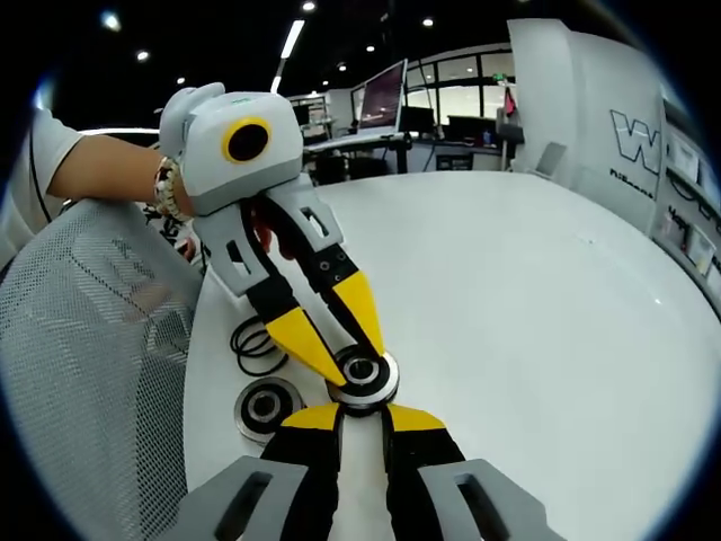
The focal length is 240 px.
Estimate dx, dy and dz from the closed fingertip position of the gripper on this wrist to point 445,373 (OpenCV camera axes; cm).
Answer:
(4.8, -0.7, 1.3)

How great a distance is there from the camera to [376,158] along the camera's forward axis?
228.0 cm

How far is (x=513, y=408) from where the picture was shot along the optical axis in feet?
0.36

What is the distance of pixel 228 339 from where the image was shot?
6.77 inches

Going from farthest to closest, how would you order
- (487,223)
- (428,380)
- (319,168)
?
(319,168)
(487,223)
(428,380)

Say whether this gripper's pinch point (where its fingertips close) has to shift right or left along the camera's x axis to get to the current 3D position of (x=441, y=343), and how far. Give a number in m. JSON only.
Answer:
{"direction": "right", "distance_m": 0.050}

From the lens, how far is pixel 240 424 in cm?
10.0

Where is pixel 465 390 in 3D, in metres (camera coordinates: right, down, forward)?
(0.063, 0.063, 0.127)

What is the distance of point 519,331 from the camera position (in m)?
0.16

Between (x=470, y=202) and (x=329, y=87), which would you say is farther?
(x=329, y=87)

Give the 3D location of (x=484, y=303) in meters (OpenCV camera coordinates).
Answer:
(0.104, 0.014, 0.185)

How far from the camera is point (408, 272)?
229 millimetres

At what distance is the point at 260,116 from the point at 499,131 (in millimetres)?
2481

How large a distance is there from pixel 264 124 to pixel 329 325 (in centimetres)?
14.4

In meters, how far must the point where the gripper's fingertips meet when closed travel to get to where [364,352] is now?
0.03

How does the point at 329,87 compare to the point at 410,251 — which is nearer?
the point at 410,251

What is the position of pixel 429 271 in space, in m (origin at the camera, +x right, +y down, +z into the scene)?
(0.065, -0.016, 0.227)

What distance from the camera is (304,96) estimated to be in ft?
12.12

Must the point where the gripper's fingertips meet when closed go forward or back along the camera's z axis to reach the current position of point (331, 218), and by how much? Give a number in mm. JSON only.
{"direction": "forward", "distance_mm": 21}

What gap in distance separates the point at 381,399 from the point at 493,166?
8.161 ft

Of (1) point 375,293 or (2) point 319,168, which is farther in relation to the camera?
(2) point 319,168

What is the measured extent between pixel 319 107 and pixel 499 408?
5.32 m

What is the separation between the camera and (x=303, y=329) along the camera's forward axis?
11.6cm

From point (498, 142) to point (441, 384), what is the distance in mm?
2575

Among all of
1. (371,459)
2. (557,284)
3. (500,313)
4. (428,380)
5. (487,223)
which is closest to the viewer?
(371,459)

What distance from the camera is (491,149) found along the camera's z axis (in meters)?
1.75

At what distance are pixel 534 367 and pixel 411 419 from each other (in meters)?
0.11
